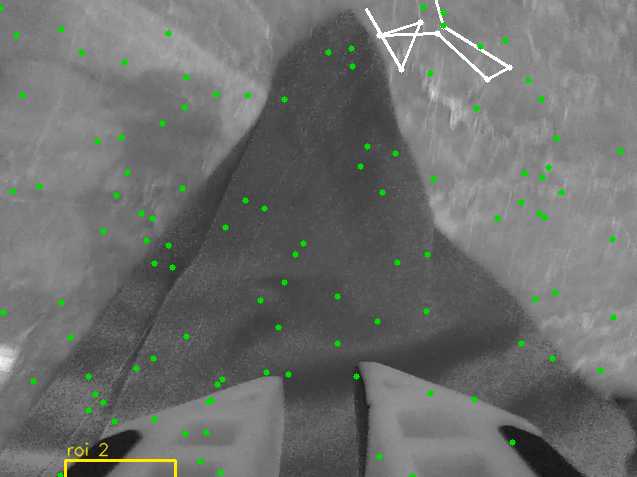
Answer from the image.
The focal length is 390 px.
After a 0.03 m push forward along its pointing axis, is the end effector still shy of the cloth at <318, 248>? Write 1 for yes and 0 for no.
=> 1
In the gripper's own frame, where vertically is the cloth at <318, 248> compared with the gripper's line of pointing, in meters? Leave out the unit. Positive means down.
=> -0.008
